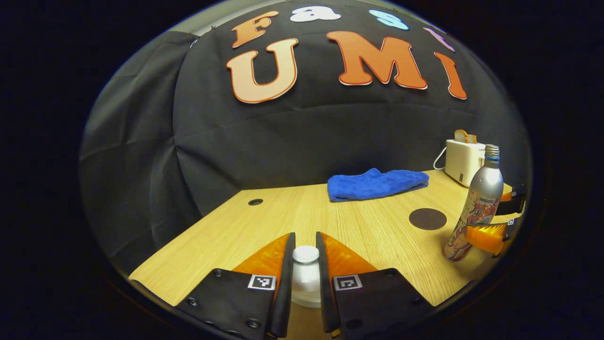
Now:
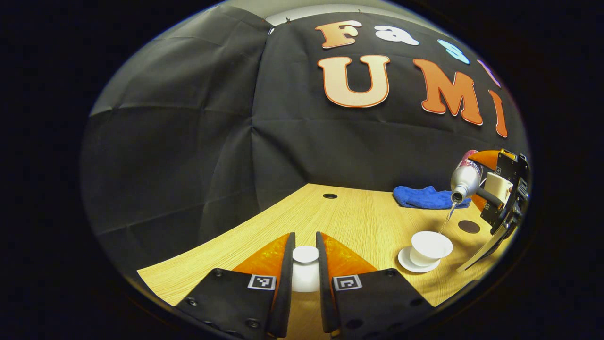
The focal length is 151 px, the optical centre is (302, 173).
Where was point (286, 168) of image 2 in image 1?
[215, 180]
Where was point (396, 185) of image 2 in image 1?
[330, 176]
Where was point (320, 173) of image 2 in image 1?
[248, 178]
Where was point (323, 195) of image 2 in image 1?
[249, 202]
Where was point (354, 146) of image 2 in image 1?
[271, 143]
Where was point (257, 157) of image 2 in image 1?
[188, 174]
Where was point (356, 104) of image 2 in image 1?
[265, 97]
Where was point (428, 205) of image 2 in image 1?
[366, 195]
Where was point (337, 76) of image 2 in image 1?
[244, 73]
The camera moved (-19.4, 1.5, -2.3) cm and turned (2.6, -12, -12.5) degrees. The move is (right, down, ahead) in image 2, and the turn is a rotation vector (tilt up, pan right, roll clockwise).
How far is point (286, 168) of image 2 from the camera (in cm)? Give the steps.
Match in image 1: (215, 180)
Lens distortion: too large to triangulate
Depth ≈ 72.1 cm
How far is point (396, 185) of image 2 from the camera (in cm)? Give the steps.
Match in image 1: (330, 176)
Lens distortion: too large to triangulate
Depth ≈ 58.4 cm
